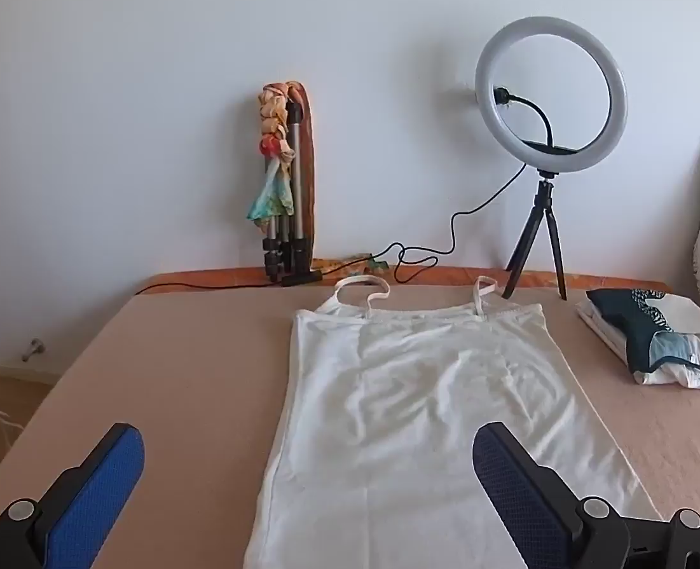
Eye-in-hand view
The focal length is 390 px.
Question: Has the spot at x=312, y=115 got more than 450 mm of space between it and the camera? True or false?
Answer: True

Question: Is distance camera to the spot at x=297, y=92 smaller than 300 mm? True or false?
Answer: False

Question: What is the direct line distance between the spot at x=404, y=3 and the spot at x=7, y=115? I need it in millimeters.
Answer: 852 mm

